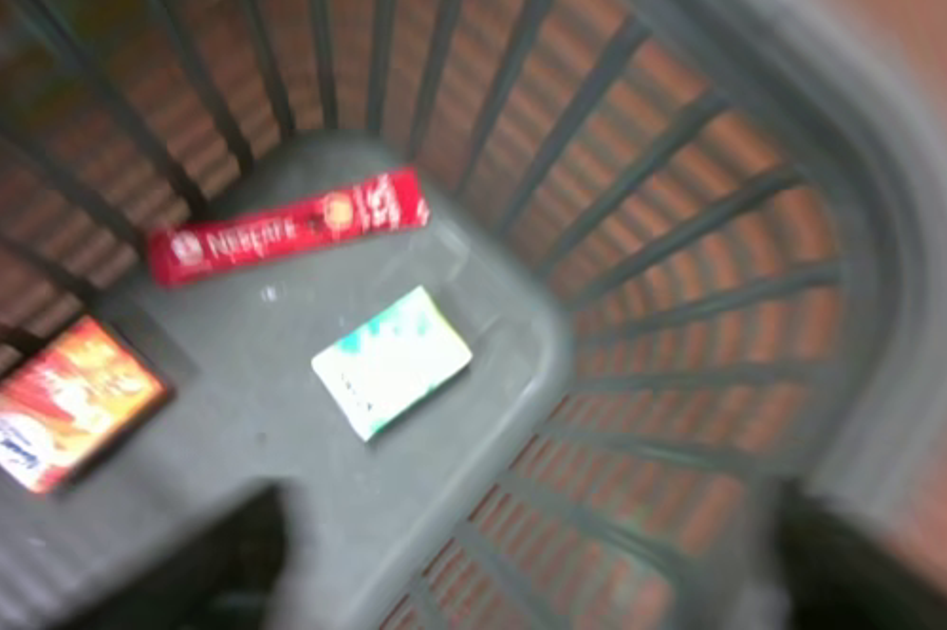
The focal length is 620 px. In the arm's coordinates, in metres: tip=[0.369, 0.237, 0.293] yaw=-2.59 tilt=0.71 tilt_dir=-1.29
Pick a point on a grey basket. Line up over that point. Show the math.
Grey basket: pixel (689, 167)
Spot straight below the gripper: (421, 451)
Error right in the image ~ 0.084 m
Error up in the image ~ 0.109 m
Image right, in the arm's axes = (cos(yaw), sin(yaw)) = (cos(-2.59), sin(-2.59)) = (-0.852, -0.524)
Image up, in the arm's axes = (-sin(yaw), cos(yaw)) = (0.524, -0.852)
Move = error right * image right + error up * image up = 0.084 * (-0.852, -0.524) + 0.109 * (0.524, -0.852) = (-0.014, -0.137) m
Target = tip + move = (0.369, 0.237) + (-0.014, -0.137) = (0.355, 0.100) m
Distance to move = sqrt((-0.014)**2 + (-0.137)**2) = 0.138 m
Lined up before moving (within 0.02 m)? 0.138 >= 0.02, so no
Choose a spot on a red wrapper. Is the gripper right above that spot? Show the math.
Red wrapper: pixel (196, 251)
Spot straight below the gripper: (421, 451)
Error right in the image ~ -0.130 m
Error up in the image ~ 0.108 m
Image right, in the arm's axes = (cos(yaw), sin(yaw)) = (cos(-2.59), sin(-2.59)) = (-0.852, -0.524)
Image up, in the arm's axes = (-sin(yaw), cos(yaw)) = (0.524, -0.852)
Move = error right * image right + error up * image up = -0.130 * (-0.852, -0.524) + 0.108 * (0.524, -0.852) = (0.167, -0.024) m
Target = tip + move = (0.369, 0.237) + (0.167, -0.024) = (0.536, 0.213) m
Distance to move = sqrt(0.167**2 + (-0.024)**2) = 0.169 m
Lined up (within 0.02 m)? 0.169 >= 0.02, so no
